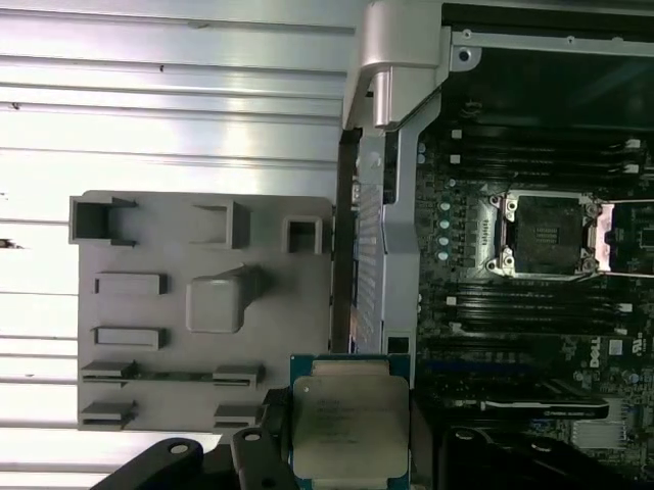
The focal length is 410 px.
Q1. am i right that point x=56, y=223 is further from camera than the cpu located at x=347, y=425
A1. yes

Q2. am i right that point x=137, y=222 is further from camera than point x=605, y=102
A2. yes

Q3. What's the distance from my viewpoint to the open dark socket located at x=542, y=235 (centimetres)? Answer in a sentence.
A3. The distance between the camera and the open dark socket located at x=542, y=235 comes out to 34.4 cm.

